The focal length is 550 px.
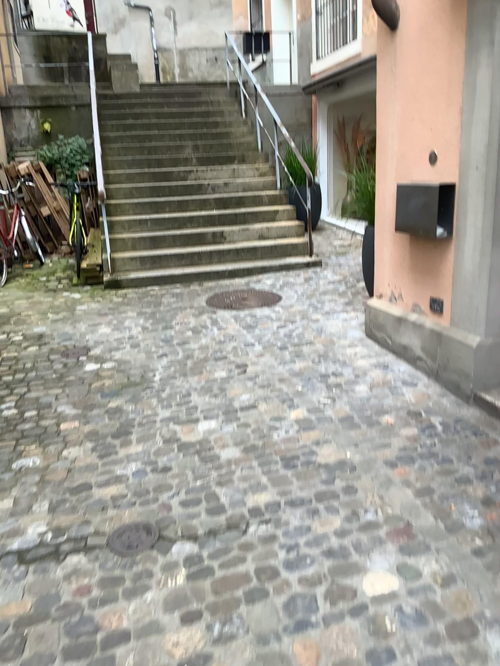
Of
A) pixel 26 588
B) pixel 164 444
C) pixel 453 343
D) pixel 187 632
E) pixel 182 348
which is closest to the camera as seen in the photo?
pixel 187 632

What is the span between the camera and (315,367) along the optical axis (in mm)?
3568

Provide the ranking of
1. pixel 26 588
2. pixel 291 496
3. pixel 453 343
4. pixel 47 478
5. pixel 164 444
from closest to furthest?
pixel 26 588 → pixel 291 496 → pixel 47 478 → pixel 164 444 → pixel 453 343

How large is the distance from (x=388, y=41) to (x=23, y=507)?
3227mm

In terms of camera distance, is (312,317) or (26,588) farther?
(312,317)

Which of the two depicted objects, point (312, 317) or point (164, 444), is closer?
point (164, 444)

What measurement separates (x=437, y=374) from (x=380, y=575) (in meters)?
1.62

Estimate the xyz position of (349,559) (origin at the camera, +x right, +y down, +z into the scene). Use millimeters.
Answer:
(358, 836, 1981)

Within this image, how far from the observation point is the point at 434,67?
2965mm

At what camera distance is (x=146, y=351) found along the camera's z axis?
13.1 ft

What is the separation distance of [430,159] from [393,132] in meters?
0.41

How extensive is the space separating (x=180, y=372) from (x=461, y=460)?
1.81 m

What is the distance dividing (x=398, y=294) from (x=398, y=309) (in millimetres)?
106

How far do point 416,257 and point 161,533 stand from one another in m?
2.18

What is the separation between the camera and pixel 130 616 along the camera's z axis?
1.78 m

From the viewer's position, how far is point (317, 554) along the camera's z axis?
6.59 feet

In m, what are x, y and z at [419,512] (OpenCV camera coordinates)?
(0.67, 0.74, 2.19)

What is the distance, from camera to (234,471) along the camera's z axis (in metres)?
2.51

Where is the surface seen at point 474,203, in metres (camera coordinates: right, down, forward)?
(1.14, -0.62, 2.81)

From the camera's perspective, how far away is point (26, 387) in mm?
3484

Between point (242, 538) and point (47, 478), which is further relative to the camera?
point (47, 478)

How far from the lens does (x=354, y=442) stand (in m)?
2.70

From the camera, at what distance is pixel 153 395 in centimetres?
329
